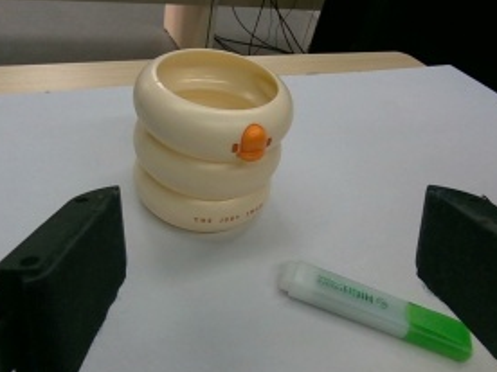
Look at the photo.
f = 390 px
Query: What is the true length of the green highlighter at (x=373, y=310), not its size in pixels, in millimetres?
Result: ~121 millimetres
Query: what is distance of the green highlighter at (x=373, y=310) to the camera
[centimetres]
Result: ~24 centimetres
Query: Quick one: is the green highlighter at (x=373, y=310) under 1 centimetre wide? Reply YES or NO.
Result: NO
